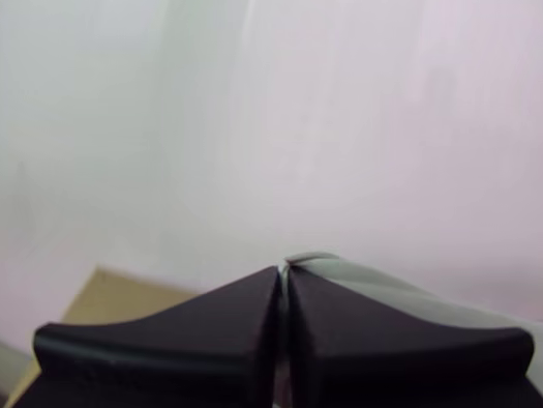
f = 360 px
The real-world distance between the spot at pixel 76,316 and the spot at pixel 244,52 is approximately 19.9 inches.
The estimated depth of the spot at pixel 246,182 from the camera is 23.4 inches.
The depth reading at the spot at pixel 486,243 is 26.1 inches.
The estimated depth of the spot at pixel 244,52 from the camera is 20.4 inches.
